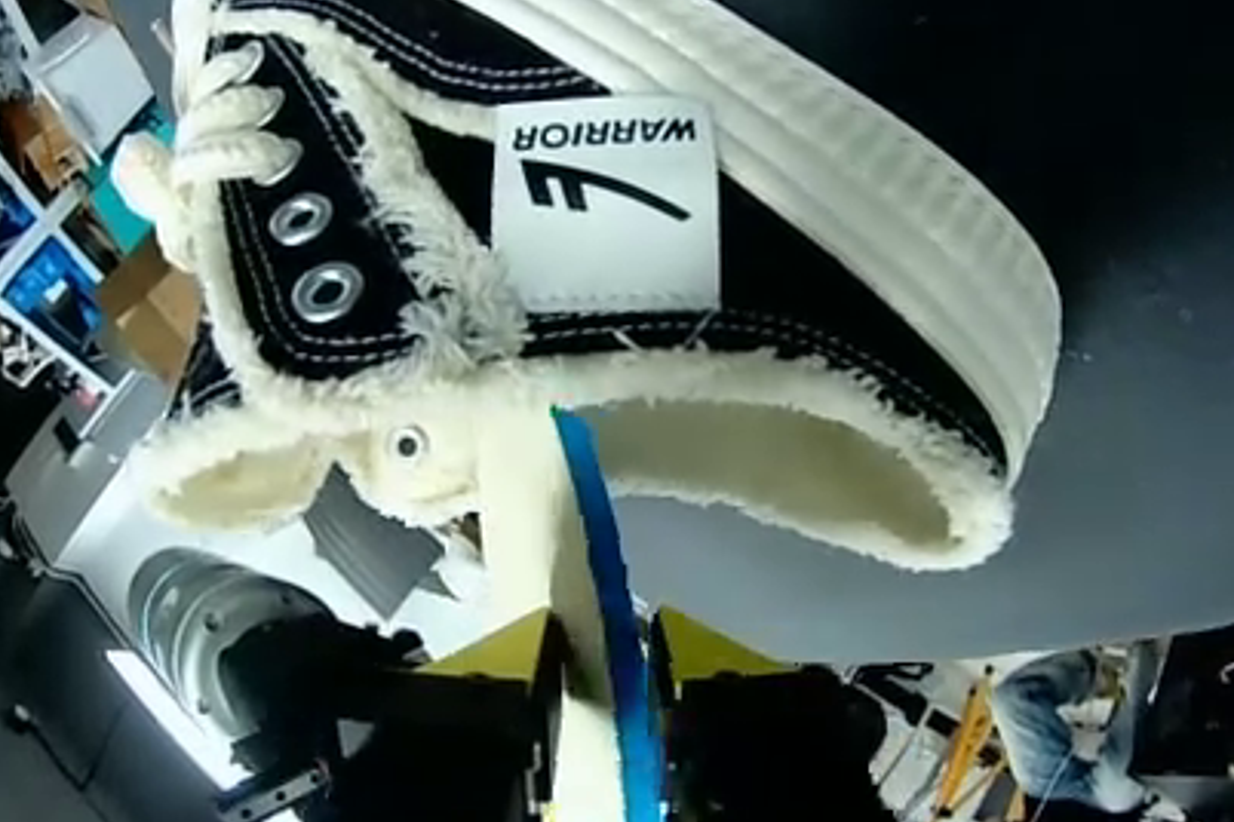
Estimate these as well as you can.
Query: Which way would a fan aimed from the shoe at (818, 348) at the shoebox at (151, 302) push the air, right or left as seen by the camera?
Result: left
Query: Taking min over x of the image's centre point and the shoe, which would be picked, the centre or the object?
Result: the centre
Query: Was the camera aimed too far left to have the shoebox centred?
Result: no
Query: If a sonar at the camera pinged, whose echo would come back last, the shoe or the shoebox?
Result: the shoebox
